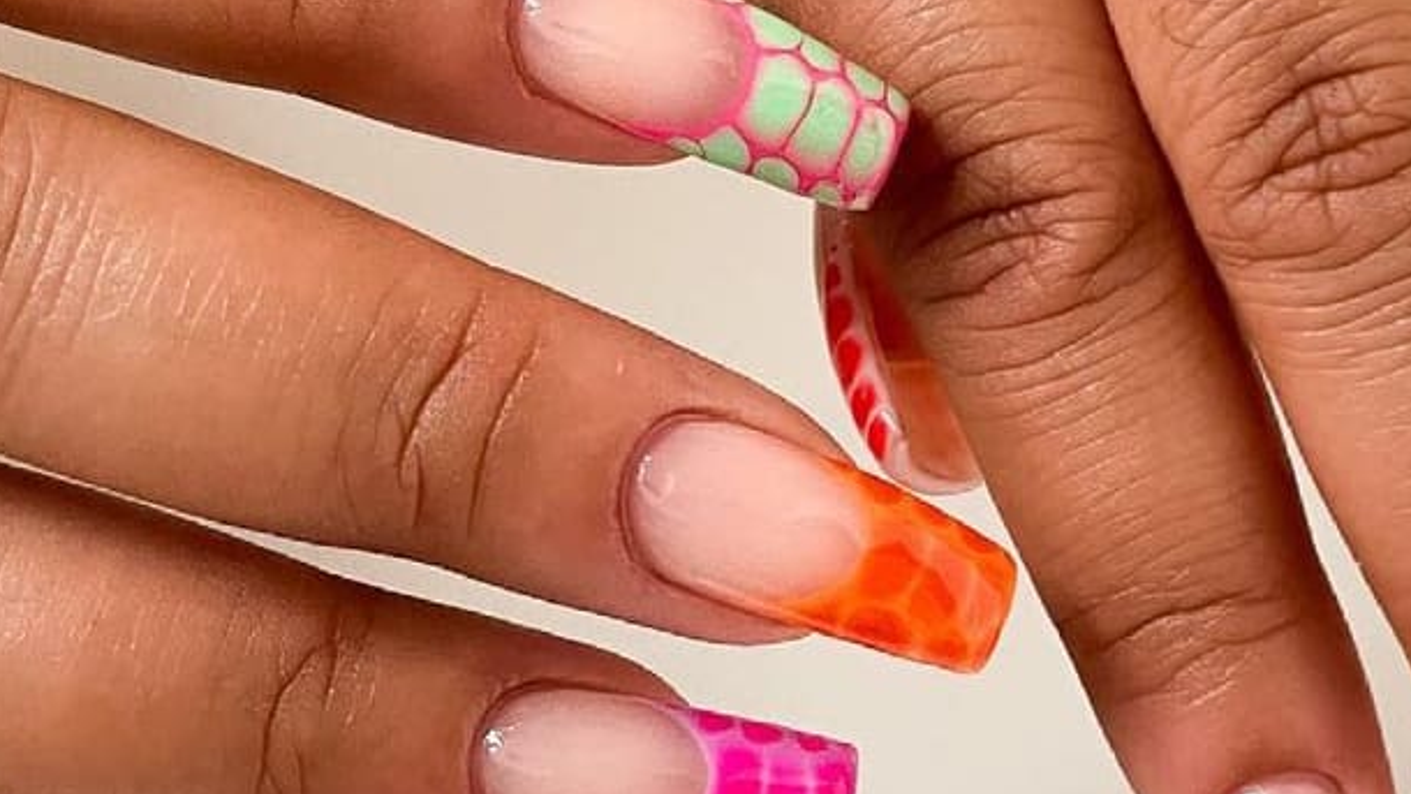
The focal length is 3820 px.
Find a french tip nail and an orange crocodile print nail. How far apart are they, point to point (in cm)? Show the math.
French tip nail: at (662, 781), depth ≈ 20.8 cm
Orange crocodile print nail: at (813, 542), depth ≈ 20.1 cm
Gap in the image plane ≈ 1.6 cm
Depth gap = 20.8 − 20.1 = 0.7 cm
Straight-line distance = √(gap in the image plane² + depth gap²) = √(1.6² + 0.7²) = 1.7 cm
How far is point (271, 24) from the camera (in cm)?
19.8
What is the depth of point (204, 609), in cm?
20.3
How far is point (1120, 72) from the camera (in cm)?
21.6
